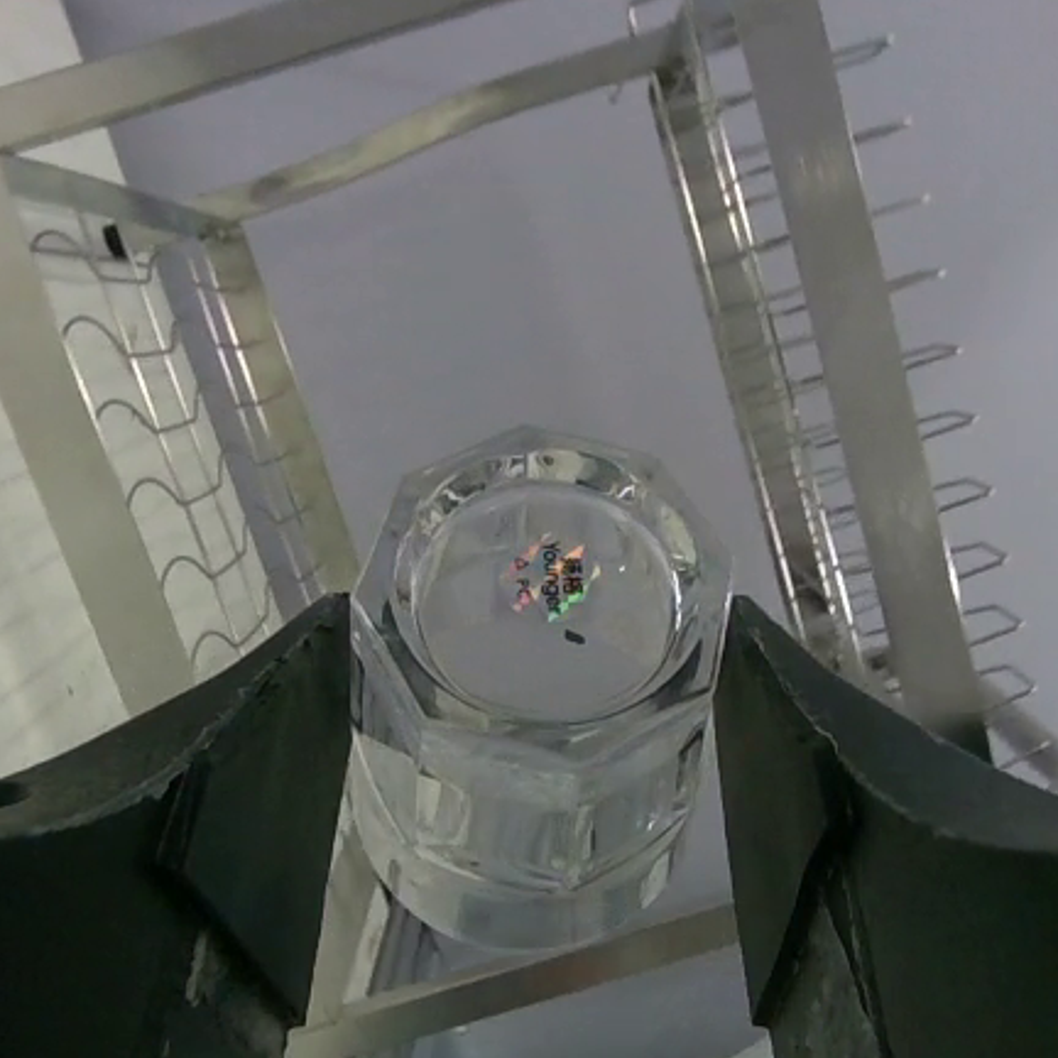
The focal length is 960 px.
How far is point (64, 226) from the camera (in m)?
0.47
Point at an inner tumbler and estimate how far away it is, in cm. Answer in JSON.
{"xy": [544, 589], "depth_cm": 11.5}
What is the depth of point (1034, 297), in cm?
70.3
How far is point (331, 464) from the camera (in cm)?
72.6
